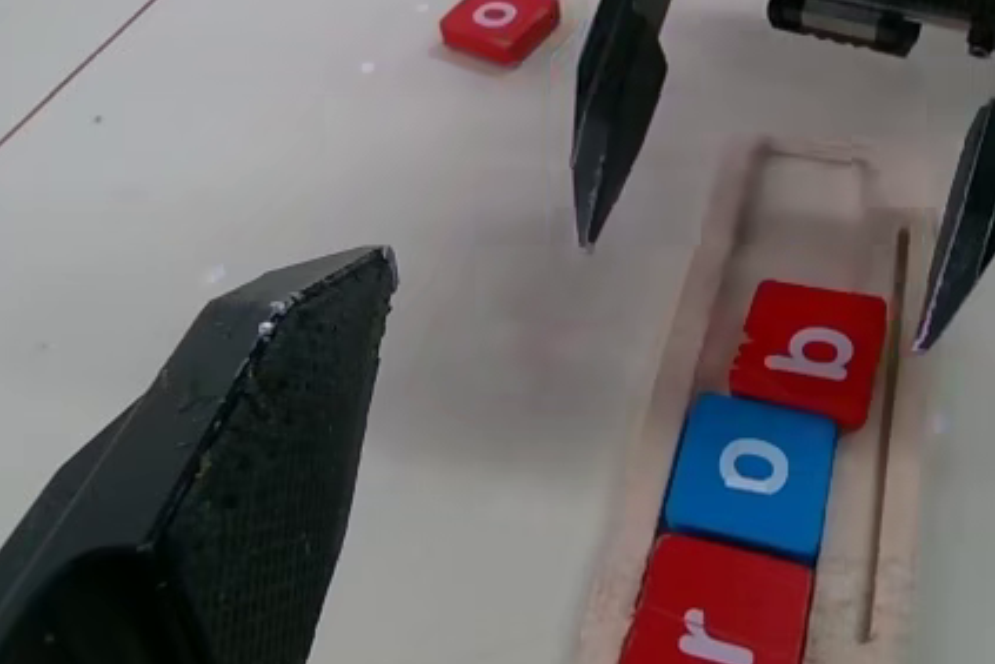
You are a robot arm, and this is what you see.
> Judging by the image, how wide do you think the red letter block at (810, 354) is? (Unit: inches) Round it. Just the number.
1
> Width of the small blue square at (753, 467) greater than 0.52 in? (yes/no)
yes
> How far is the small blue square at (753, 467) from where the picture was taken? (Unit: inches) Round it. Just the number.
8
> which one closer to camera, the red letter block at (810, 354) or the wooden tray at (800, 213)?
red letter block
